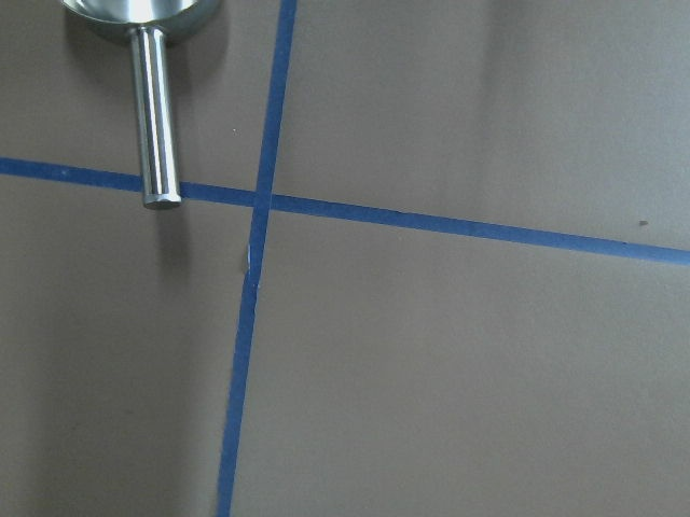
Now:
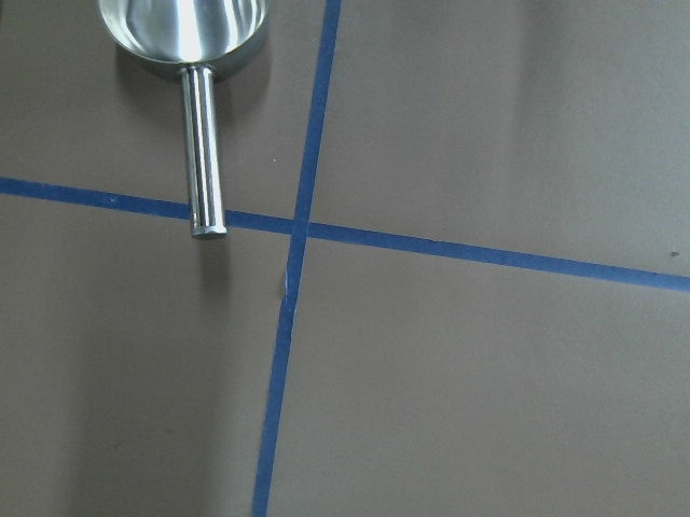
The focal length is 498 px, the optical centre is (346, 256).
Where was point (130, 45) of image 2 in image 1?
[75, 6]
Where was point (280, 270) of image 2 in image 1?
[243, 244]
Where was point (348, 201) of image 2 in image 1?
[312, 172]
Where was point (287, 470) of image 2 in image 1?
[253, 449]
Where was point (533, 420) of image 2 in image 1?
[503, 392]
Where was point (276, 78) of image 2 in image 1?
[234, 44]
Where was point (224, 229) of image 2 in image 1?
[178, 198]
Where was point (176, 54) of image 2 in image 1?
[124, 14]
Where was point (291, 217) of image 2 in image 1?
[253, 188]
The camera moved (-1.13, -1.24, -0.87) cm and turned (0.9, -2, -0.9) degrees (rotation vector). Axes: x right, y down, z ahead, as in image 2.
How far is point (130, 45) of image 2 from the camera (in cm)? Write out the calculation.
Same point in image 1: (75, 6)
Lens distortion: small
With the camera's turn undone = (75, 6) rotated by (-0.9, 2, 0.9) degrees = (103, 16)
Parallax in y = 16 − 45 = -29 px
Pixels from centre = 16 − 256 = -240 px
Depth = (focal length × move down − pixels from centre × move ahead) / parallax = (498 × (-1.24) − (-240) × (-0.87)) / (-29) = (-617.52 − 208.8) / (-29) = -826.32 / (-29) = 28.5 cm
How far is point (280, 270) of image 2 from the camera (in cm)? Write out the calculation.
Same point in image 1: (243, 244)
Lens distortion: small
With the camera's turn undone = (243, 244) rotated by (-0.9, 2, 0.9) degrees = (261, 250)
Parallax in y = 250 − 270 = -20 px
Pixels from centre = 250 − 256 = -6 px
Depth = (focal length × move down − pixels from centre × move ahead) / parallax = (498 × (-1.24) − (-6) × (-0.87)) / (-20) = (-617.52 − 5.22) / (-20) = -622.74 / (-20) = 31.1 cm
